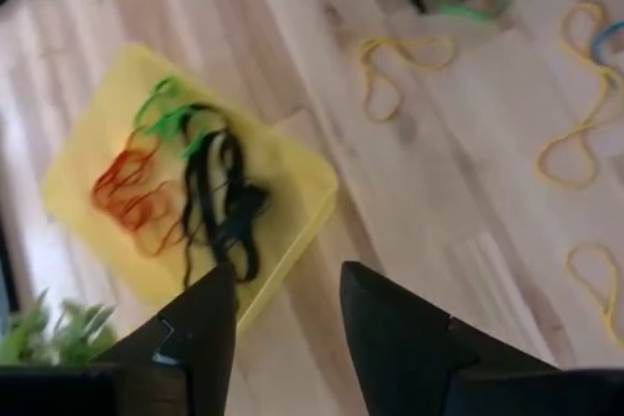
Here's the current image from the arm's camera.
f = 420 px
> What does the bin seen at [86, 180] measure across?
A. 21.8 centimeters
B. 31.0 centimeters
A
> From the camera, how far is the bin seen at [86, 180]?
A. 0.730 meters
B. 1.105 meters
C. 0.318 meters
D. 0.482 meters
D
